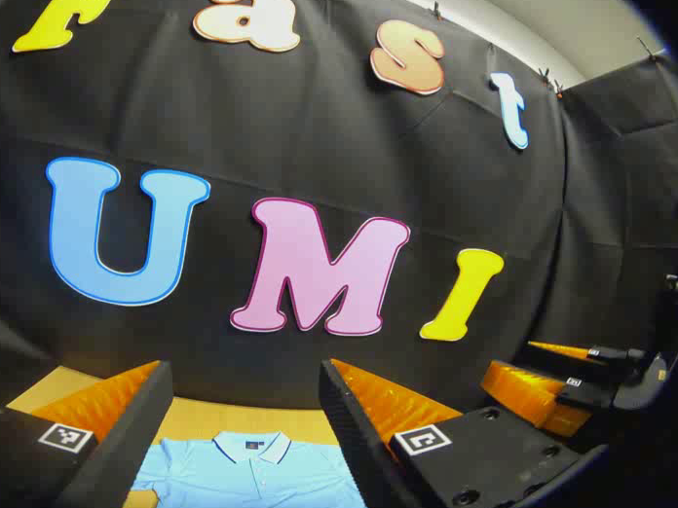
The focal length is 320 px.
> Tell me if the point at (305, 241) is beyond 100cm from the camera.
No
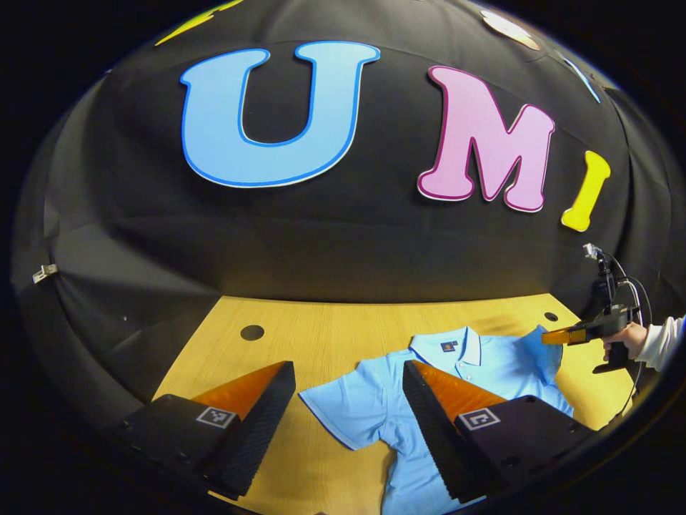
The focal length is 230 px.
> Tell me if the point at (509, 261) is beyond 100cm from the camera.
No
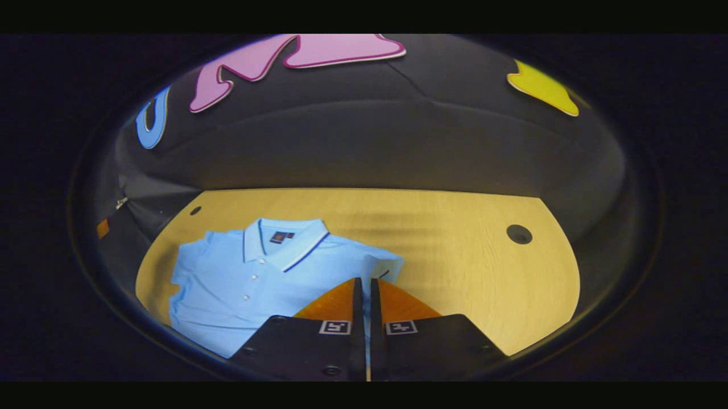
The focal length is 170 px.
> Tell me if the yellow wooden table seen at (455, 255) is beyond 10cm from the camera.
Yes
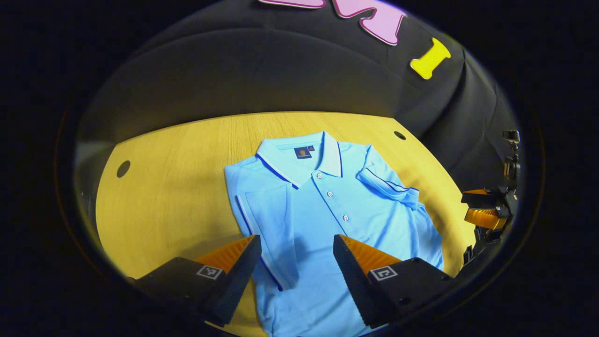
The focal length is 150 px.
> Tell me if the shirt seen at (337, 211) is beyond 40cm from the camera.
No
